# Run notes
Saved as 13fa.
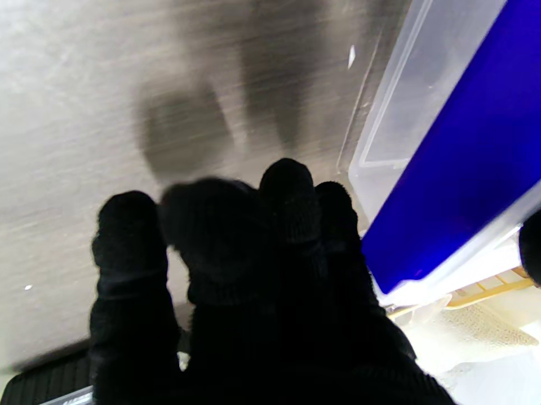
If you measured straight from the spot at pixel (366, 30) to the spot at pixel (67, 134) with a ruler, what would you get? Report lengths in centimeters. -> Approx. 10.8 cm
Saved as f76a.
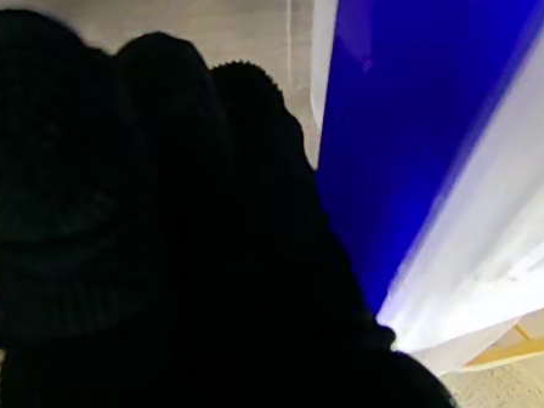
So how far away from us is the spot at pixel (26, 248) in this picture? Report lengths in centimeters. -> Approx. 6.7 cm
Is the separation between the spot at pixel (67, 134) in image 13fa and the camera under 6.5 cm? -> No
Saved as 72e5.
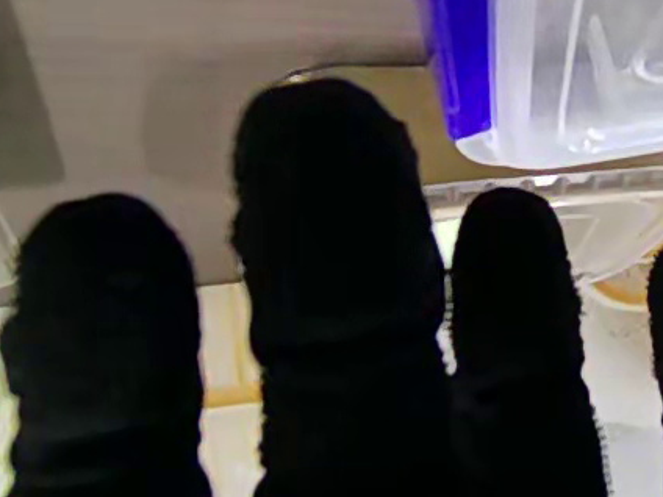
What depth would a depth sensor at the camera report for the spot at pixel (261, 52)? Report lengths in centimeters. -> Approx. 27.4 cm
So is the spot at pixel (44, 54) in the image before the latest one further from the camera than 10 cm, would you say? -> No
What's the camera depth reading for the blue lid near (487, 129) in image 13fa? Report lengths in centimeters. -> Approx. 6.9 cm
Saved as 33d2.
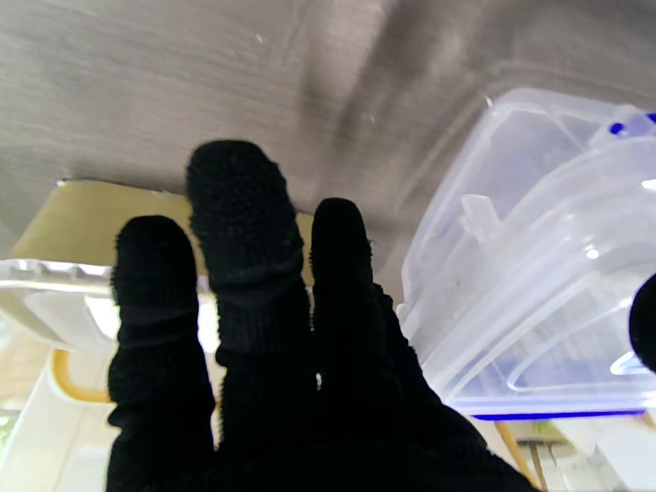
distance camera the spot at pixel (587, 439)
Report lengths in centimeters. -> Approx. 49.4 cm
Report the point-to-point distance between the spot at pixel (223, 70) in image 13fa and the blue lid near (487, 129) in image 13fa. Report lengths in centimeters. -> Approx. 7.9 cm
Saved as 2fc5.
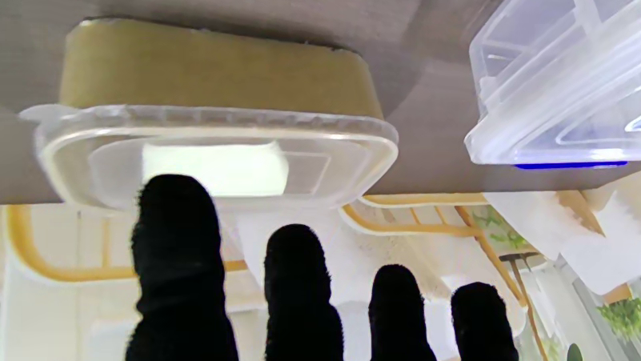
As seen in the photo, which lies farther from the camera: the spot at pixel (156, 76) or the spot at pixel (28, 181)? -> The spot at pixel (28, 181)
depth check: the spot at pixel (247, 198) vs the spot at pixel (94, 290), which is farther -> The spot at pixel (94, 290)
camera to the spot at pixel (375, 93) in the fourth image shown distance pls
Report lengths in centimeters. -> Approx. 13.9 cm
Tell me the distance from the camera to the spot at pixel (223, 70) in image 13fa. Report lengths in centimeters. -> Approx. 10.2 cm
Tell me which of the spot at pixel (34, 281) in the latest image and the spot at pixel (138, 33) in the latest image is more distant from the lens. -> The spot at pixel (34, 281) in the latest image
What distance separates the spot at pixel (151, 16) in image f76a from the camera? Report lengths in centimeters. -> Approx. 14.5 cm
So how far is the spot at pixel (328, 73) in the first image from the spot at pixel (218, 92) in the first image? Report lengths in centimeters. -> Approx. 4.2 cm
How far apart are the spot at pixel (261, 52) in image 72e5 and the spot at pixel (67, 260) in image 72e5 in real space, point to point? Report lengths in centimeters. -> Approx. 20.1 cm
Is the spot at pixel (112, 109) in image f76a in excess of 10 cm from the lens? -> No
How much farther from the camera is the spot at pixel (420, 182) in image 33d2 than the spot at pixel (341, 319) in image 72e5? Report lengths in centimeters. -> 11.8 cm
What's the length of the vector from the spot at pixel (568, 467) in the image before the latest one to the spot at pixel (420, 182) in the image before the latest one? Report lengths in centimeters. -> Approx. 48.6 cm
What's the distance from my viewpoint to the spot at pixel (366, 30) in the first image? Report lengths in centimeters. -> Approx. 10.6 cm
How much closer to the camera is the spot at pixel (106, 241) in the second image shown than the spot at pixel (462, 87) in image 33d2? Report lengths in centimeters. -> 6.7 cm
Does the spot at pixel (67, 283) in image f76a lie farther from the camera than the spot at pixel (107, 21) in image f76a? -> No
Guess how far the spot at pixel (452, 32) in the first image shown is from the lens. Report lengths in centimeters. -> Approx. 11.6 cm
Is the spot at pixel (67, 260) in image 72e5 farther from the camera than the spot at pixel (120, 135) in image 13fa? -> No
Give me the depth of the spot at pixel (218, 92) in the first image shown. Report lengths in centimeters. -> Approx. 10.9 cm
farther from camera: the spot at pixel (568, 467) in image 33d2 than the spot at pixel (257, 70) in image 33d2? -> Yes
